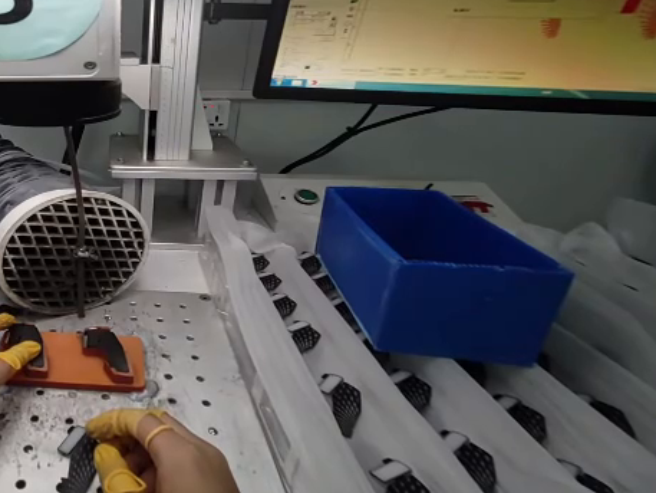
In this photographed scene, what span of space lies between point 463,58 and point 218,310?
0.41 meters

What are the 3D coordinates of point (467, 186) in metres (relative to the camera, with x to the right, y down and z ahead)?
(0.187, -0.121, 0.841)

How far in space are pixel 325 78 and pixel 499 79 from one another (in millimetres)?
161

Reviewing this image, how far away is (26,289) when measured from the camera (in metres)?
0.39

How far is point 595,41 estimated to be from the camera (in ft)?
1.83

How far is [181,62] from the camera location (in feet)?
1.53

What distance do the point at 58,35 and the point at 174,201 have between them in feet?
1.89

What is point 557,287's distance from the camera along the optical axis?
0.43 meters

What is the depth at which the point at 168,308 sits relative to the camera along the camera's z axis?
1.602 feet

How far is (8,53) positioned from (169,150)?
0.40m

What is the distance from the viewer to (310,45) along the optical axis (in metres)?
0.48

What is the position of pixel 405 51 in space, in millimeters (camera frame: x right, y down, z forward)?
(89, -255, 513)

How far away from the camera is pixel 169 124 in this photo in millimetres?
514

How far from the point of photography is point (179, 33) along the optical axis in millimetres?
440

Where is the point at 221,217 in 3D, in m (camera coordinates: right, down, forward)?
(-0.110, -0.035, 0.591)

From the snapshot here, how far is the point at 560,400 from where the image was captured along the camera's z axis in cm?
47.5
